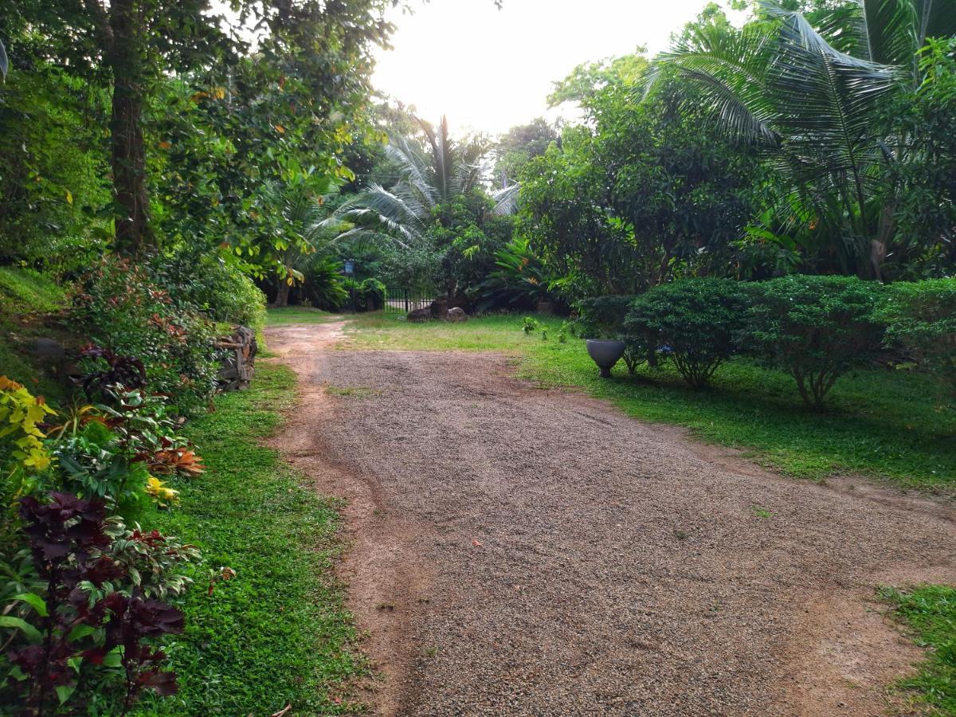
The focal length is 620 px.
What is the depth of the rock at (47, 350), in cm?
502.3
